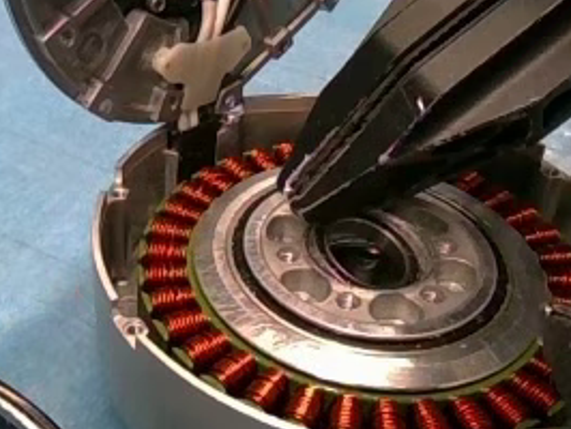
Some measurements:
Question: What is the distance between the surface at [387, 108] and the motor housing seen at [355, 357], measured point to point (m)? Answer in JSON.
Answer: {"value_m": 0.040}

